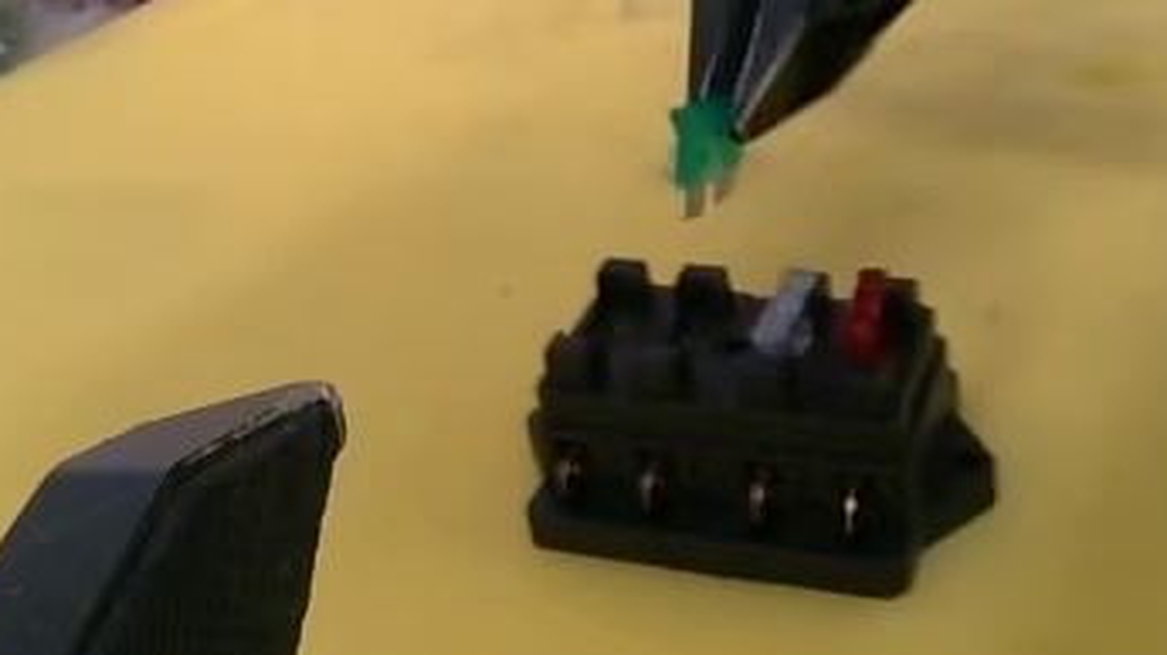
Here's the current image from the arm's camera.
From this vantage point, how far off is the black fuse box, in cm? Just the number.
21.1
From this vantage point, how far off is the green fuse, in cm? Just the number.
20.7
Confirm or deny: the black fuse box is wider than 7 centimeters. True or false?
false
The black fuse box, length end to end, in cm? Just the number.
7.4
